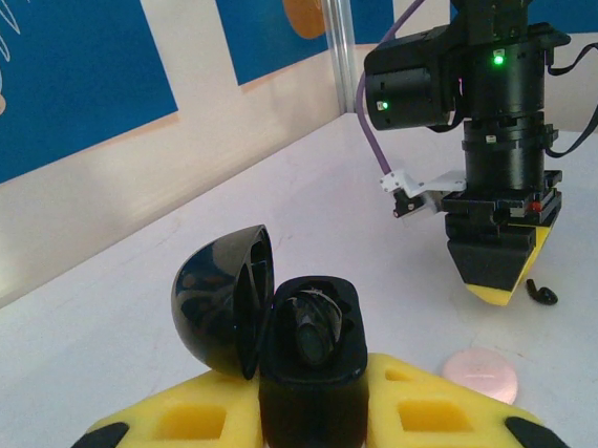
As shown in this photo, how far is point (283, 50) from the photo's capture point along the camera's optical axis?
2.534 feet

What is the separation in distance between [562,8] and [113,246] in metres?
0.731

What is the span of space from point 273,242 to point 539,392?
0.317 metres

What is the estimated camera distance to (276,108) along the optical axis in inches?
31.03

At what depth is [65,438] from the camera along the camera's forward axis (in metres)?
0.327

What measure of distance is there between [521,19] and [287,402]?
28.0 cm

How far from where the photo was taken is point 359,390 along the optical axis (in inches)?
2.71

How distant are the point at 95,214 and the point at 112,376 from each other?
11.41 inches

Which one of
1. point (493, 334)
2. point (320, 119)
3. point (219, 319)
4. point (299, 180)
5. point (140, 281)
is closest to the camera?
point (219, 319)

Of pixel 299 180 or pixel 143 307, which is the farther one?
pixel 299 180

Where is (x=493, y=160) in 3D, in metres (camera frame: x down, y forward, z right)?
(-0.048, 0.301, 0.145)

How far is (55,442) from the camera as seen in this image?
32.6cm

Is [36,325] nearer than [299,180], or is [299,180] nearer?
[36,325]

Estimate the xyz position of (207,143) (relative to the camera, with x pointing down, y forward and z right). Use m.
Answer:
(-0.135, 0.695, -0.153)

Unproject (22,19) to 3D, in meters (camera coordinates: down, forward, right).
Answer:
(-0.238, 0.485, -0.322)

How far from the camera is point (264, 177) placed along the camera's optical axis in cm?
67.6

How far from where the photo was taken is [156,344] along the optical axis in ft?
1.299

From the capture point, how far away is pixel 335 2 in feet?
2.668

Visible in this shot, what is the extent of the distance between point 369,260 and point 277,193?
226 mm

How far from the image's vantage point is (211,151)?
0.705 metres

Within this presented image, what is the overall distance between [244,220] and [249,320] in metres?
0.496

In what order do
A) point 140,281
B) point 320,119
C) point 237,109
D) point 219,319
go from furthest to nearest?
point 320,119 > point 237,109 > point 140,281 > point 219,319

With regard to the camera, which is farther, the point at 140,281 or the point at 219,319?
the point at 140,281
